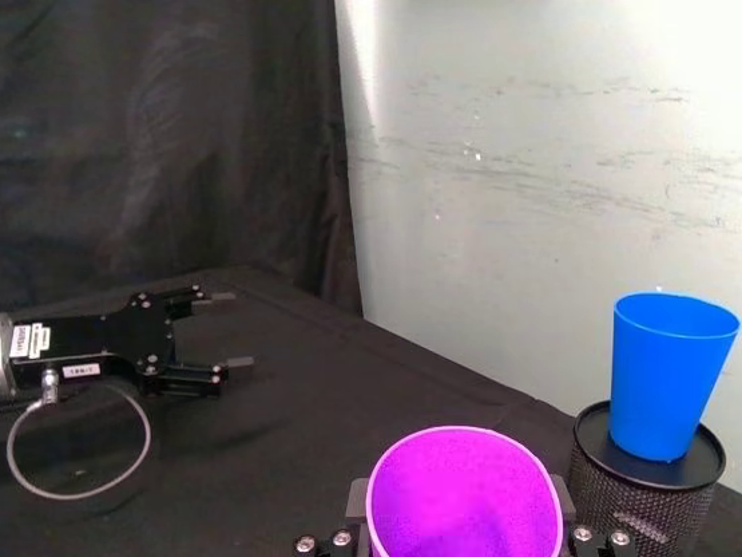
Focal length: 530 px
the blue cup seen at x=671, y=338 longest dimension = 9.6 centimetres
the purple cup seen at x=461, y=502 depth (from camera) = 16.6 centimetres
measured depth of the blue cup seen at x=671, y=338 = 26.1 centimetres
